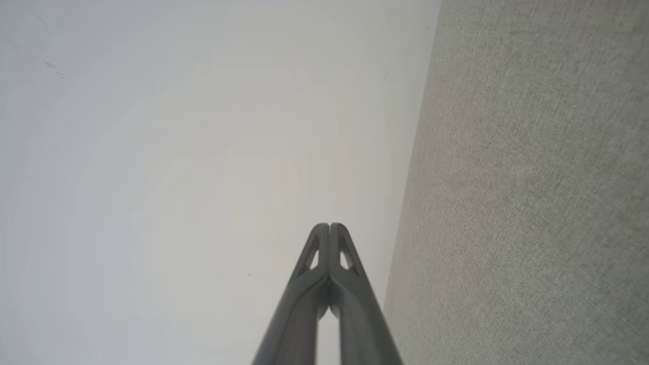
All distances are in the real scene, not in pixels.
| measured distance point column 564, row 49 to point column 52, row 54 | 25 in. |
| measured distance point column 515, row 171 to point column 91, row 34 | 23 in. |
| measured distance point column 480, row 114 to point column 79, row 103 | 23 in. |
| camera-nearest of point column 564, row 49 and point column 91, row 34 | Point column 564, row 49. |
